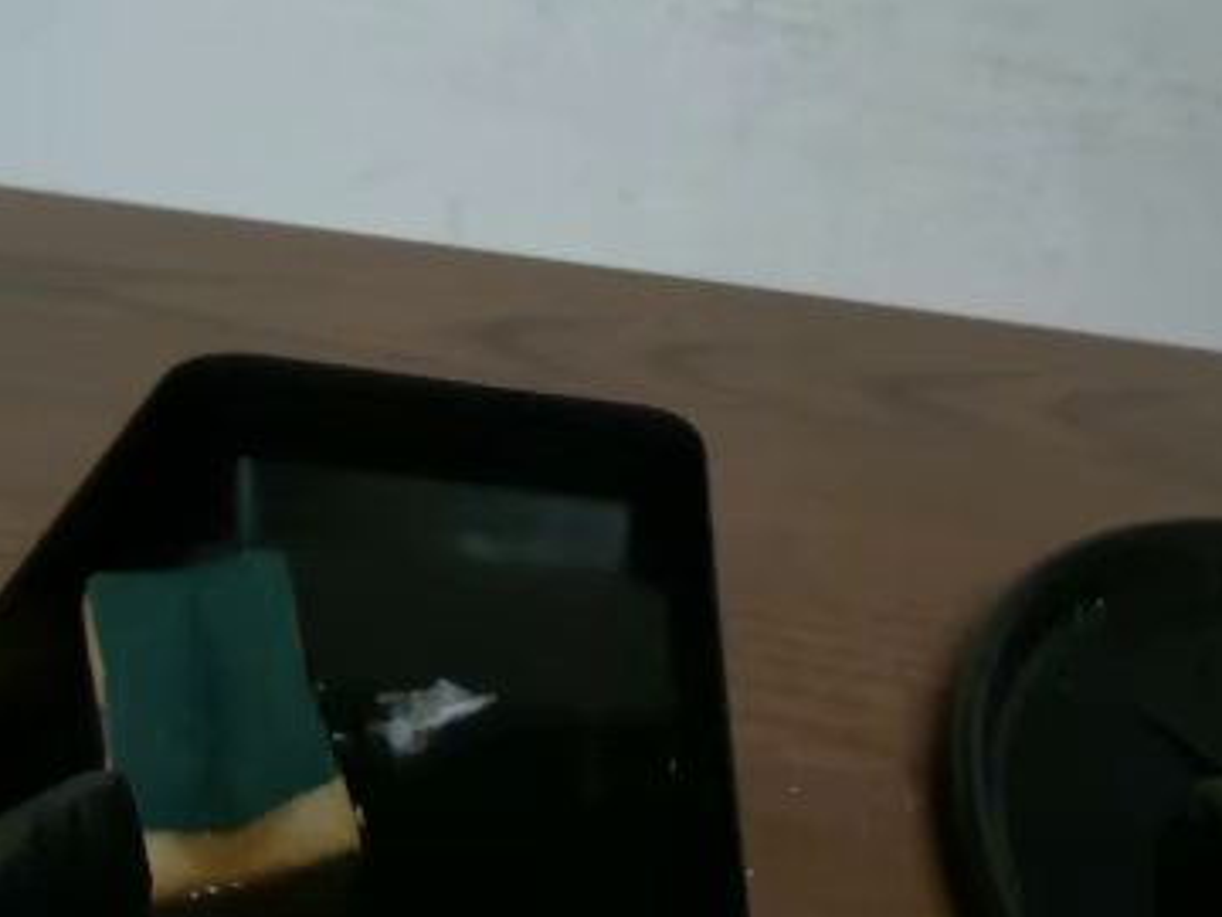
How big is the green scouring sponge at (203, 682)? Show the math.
True span ≈ 8.2 cm
Endpoints: (173, 572), (256, 876)
Apparent span = √((256 - 173)² + (876 - 572)²) = 315 px
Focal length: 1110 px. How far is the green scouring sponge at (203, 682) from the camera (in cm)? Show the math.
Distance = focal length · true span / apparent span = 1110 · 8.2 / 315 = 28.9 cm
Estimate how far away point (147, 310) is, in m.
0.495
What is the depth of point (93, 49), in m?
0.546
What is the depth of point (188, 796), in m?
0.258
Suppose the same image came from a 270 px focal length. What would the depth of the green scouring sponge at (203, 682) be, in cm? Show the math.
Distance = focal length · true span / apparent span = 270 · 8.2 / 315 = 7.0 cm
